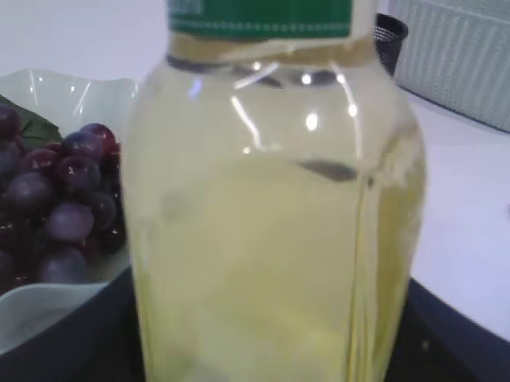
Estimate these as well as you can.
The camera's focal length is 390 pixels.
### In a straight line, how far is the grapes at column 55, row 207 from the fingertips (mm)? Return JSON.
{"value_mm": 100}

